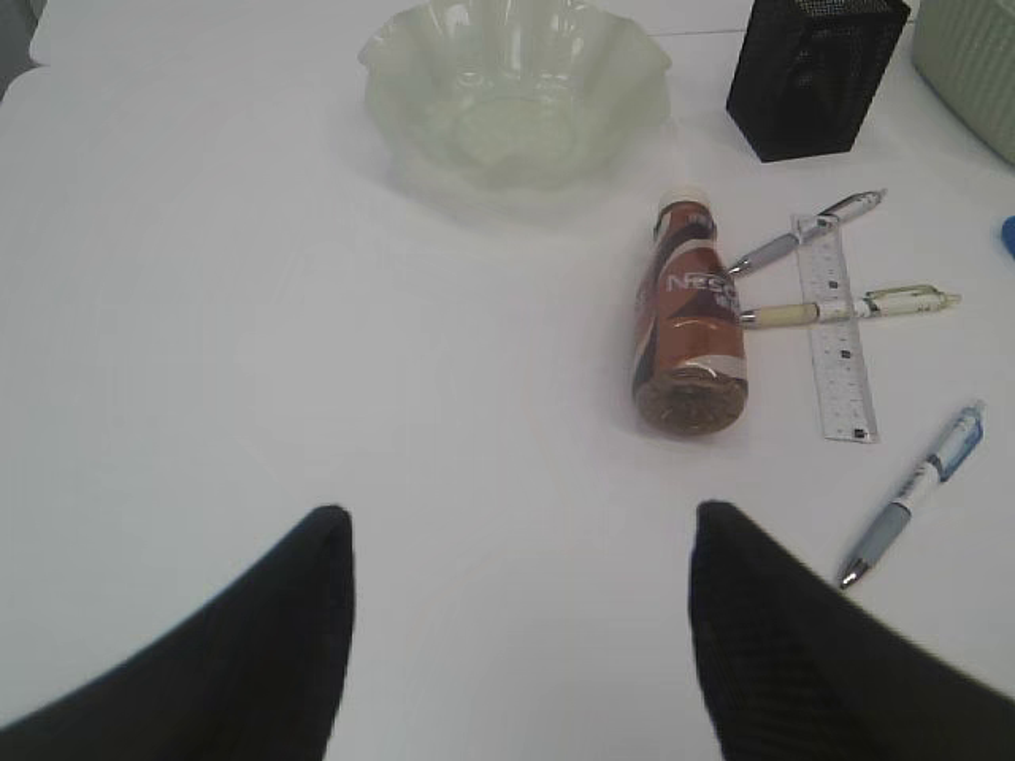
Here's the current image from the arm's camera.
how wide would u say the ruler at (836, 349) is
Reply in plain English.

The ruler at (836, 349) is roughly 2.8 cm across.

